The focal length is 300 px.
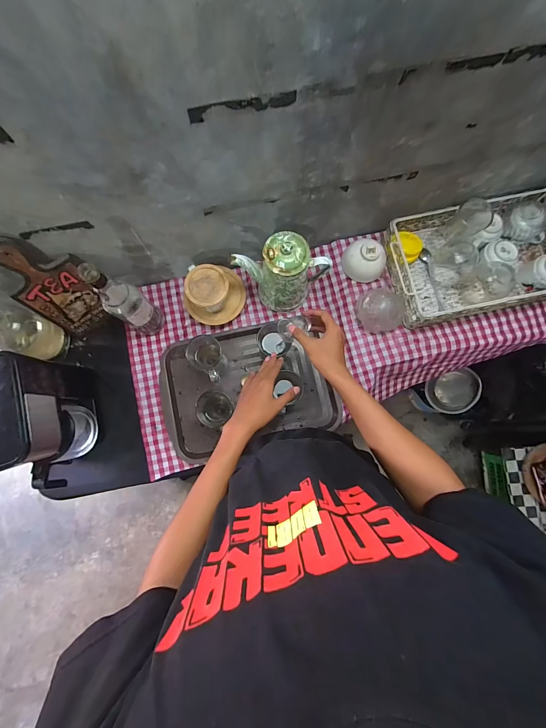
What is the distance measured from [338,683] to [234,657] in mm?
64

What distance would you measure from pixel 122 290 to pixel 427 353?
0.710 m

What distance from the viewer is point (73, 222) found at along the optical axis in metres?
0.542

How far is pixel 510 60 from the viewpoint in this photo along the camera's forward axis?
42.2cm

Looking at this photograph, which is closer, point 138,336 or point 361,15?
point 361,15

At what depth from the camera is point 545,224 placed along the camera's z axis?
75.0 centimetres

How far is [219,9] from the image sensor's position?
30.6 cm

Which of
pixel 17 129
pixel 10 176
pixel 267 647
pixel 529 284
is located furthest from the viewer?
pixel 529 284

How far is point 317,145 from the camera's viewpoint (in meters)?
0.497

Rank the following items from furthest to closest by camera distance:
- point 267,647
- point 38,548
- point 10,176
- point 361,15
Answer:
point 38,548
point 10,176
point 361,15
point 267,647

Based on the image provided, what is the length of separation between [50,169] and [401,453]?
650mm

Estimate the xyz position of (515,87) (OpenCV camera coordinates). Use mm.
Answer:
(373, -425, 466)

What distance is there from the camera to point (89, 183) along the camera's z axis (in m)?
0.476

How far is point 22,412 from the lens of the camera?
0.513 meters

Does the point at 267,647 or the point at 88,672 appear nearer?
the point at 267,647

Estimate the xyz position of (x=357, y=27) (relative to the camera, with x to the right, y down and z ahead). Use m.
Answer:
(0.097, -0.387, 0.348)

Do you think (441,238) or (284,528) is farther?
(441,238)

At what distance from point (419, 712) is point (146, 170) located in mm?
626

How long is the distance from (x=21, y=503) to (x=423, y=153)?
6.520 feet

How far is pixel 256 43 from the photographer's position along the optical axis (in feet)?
1.125

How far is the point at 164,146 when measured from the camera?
1.441 feet

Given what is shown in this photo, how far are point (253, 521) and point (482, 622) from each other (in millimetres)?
187

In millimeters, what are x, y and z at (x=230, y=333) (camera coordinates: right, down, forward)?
(-111, -78, 784)
